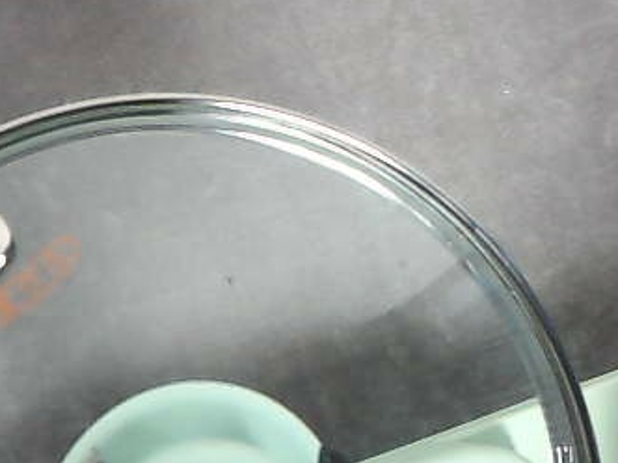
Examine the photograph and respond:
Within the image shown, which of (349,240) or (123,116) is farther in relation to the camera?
(349,240)

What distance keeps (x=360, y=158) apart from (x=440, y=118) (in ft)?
0.785

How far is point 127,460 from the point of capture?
111mm

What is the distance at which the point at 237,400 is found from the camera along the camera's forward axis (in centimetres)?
11.8

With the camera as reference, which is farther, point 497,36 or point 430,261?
point 497,36

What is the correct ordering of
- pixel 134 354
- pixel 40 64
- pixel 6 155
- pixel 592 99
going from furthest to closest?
pixel 592 99, pixel 40 64, pixel 134 354, pixel 6 155

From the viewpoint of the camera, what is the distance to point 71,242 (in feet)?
1.133

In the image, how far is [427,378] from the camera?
364 mm

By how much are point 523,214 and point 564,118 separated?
0.051m

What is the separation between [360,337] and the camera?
363mm

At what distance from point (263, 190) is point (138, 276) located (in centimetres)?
6.6

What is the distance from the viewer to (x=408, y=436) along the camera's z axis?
35.7 centimetres

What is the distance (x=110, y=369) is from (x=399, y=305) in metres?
0.126

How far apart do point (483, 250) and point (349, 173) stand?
0.030m

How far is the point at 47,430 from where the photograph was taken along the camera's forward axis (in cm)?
32.7

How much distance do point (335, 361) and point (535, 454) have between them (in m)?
0.092

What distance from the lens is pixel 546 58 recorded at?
41.4 cm

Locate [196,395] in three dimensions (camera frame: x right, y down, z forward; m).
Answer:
(-0.016, 0.023, 0.117)

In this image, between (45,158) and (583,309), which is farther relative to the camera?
(583,309)

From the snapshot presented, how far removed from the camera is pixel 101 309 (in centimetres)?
34.1

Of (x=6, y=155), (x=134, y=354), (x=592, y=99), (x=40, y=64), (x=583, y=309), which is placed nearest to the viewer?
(x=6, y=155)

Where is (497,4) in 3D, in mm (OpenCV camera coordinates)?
(87, -105, 416)

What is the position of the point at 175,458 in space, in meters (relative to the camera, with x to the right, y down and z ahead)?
(-0.017, 0.029, 0.106)
